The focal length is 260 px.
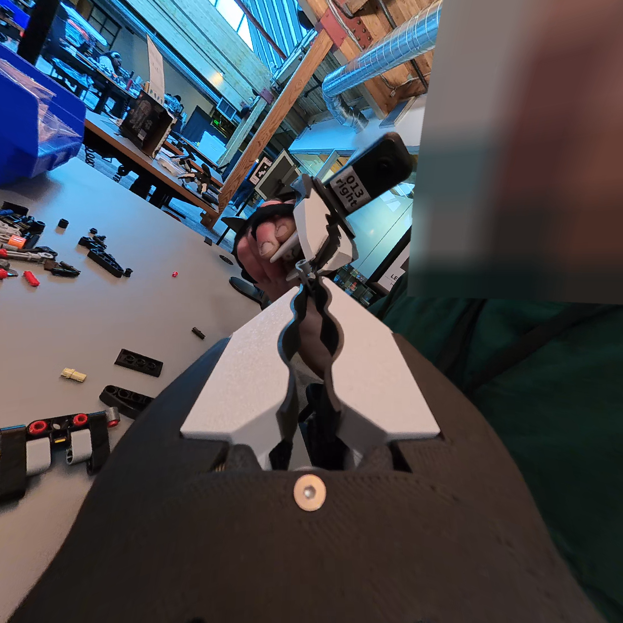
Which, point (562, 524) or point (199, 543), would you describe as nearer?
point (199, 543)

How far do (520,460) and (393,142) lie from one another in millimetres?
286

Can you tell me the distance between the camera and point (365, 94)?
370.0 cm

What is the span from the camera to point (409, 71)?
346.9cm

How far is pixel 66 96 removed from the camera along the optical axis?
37.7cm

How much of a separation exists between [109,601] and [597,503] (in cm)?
26.8

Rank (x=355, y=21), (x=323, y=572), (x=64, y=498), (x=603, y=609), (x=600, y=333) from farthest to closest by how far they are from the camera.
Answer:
(x=355, y=21) > (x=600, y=333) > (x=603, y=609) > (x=64, y=498) > (x=323, y=572)

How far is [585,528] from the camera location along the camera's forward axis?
0.17 metres

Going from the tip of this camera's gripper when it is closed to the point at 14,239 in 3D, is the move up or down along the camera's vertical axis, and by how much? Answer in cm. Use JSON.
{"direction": "up", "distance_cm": 4.4}

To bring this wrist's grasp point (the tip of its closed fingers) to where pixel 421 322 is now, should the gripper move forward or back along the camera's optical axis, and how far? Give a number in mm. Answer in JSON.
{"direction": "forward", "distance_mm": 168}

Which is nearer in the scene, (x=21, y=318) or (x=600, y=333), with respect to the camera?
(x=21, y=318)

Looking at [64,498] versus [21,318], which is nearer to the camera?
[64,498]

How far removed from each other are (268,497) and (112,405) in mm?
172

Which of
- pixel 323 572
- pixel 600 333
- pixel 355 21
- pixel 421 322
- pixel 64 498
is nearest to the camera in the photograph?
pixel 323 572

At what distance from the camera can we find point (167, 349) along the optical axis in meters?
0.24

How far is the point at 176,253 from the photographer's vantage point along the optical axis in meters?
0.44

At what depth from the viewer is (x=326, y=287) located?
12.4 cm

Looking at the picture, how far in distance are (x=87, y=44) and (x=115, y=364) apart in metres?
6.68

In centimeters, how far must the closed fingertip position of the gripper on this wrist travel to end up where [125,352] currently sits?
16.5

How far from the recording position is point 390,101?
12.385 ft

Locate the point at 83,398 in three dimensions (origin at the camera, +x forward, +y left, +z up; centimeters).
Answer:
(16.2, 14.1, -5.4)

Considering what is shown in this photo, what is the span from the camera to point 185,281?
37.8 cm

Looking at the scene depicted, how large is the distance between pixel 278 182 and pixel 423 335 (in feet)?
5.43

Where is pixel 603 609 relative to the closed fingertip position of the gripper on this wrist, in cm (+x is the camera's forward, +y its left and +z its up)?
(0.6, -17.6, -19.5)

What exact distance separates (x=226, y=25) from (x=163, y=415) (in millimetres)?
7413

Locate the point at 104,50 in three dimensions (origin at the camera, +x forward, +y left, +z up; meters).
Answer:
(4.373, 3.467, 4.373)

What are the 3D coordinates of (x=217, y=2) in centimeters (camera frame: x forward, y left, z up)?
(469.6, 168.8, 554.7)
